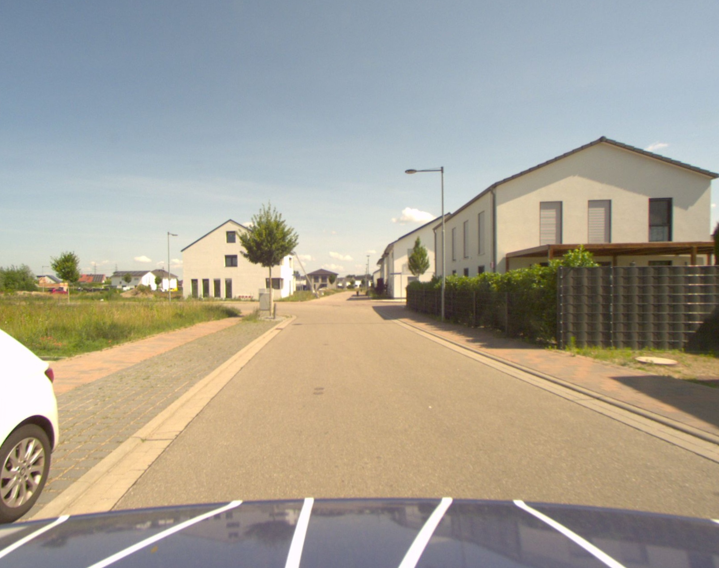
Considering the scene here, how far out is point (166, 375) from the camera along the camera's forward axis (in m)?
7.59

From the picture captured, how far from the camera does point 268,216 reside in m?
21.5

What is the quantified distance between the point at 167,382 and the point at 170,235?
1134 inches

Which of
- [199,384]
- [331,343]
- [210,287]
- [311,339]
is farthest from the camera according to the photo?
[210,287]

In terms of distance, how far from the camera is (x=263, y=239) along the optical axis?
2125cm

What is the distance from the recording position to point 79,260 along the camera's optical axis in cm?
4019

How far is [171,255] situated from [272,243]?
1570 centimetres

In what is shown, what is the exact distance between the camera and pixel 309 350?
11.2 metres

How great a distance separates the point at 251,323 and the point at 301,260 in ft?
109

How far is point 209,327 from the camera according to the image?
1684 cm

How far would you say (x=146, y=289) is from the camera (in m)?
48.7

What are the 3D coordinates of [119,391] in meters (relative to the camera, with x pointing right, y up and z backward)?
(-4.15, -1.80, -6.29)

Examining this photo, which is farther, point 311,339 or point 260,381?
point 311,339

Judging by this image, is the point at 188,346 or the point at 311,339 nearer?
the point at 188,346

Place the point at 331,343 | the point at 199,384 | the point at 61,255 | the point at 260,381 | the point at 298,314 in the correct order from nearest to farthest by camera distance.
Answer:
1. the point at 199,384
2. the point at 260,381
3. the point at 331,343
4. the point at 298,314
5. the point at 61,255

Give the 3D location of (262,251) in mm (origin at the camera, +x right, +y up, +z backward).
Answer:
(-5769, 1773, -21878)

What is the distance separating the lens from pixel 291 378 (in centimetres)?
764

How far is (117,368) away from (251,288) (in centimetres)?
3953

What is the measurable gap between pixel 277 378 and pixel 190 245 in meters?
43.8

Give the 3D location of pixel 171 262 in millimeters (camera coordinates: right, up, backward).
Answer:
(-16356, 1882, -32187)

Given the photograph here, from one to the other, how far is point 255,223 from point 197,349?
1185cm

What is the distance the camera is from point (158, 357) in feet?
31.0

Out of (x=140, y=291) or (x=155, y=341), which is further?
(x=140, y=291)
